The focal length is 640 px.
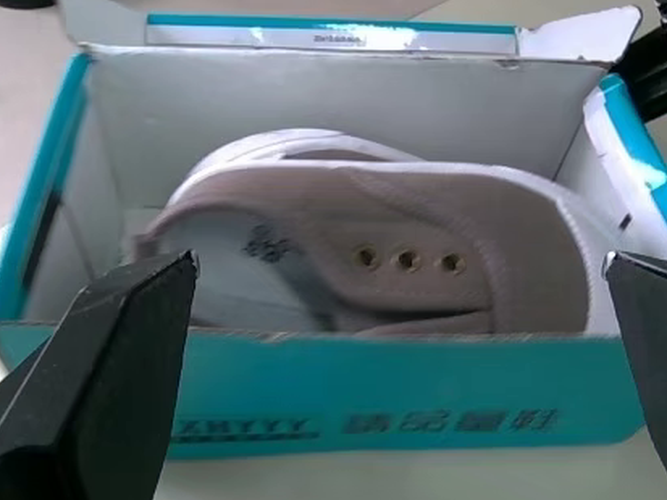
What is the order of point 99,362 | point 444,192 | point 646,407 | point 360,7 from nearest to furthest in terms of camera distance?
point 99,362, point 646,407, point 444,192, point 360,7

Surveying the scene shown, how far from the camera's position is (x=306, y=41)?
24.0cm

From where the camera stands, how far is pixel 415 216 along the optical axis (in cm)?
19.4

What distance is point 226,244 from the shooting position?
19.5cm

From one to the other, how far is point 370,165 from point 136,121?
0.104m

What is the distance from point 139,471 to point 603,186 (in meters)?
0.211

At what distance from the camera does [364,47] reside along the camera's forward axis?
0.779 feet

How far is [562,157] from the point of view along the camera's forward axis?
0.269 meters

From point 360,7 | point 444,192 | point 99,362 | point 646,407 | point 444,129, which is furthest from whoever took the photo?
point 360,7

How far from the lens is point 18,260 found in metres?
0.172

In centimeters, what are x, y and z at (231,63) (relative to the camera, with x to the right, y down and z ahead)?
(-3.7, -6.8, 23.0)

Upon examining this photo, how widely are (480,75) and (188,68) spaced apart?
0.109 metres

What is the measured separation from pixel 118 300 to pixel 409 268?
0.128 m

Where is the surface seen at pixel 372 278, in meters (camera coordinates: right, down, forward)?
(0.012, 0.009, 0.195)

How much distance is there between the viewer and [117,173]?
0.849ft

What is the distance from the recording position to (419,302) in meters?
0.194

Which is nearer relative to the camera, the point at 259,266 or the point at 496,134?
the point at 259,266

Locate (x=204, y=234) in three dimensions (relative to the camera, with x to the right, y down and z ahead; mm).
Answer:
(-39, -5, 193)

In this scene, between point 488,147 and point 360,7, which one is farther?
point 360,7

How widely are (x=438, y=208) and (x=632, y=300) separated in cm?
10.2

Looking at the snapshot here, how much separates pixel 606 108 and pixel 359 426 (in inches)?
5.95

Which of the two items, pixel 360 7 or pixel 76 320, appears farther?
pixel 360 7

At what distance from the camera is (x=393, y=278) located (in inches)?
7.66
